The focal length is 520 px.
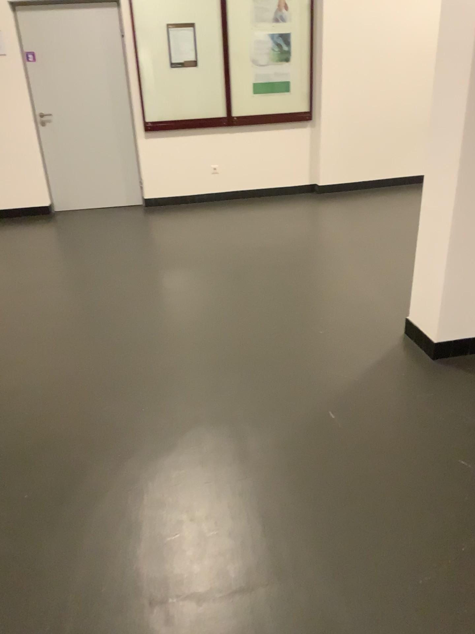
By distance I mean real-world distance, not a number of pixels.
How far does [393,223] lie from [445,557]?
3720 millimetres

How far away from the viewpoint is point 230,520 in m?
1.76

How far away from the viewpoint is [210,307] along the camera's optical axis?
3332 millimetres

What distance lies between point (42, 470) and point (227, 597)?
923 millimetres

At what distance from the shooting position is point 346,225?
4.84 meters

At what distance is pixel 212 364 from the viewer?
269 cm

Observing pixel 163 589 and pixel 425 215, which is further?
pixel 425 215

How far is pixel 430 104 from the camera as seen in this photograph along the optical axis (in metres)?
2.32

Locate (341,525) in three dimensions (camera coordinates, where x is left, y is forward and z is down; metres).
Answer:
(-0.35, 1.72, 0.71)

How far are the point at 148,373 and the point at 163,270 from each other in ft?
5.00

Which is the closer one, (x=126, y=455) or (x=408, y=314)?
(x=126, y=455)

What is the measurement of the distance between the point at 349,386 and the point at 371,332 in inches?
22.7

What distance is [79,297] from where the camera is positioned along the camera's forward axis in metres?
3.60

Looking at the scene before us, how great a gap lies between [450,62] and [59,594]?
8.05 ft

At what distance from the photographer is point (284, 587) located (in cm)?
152

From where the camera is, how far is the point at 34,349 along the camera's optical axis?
115 inches

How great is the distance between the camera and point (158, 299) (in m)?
3.49

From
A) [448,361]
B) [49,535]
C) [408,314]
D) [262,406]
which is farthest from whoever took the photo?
[408,314]

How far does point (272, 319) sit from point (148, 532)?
1631 millimetres

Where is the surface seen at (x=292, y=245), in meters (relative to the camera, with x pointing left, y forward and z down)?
(-0.47, 4.38, -0.55)

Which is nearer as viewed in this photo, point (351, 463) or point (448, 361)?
point (351, 463)

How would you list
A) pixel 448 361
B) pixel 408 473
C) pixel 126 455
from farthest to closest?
pixel 448 361 → pixel 126 455 → pixel 408 473

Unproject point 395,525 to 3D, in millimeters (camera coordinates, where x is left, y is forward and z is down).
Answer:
(-523, 1707, 704)
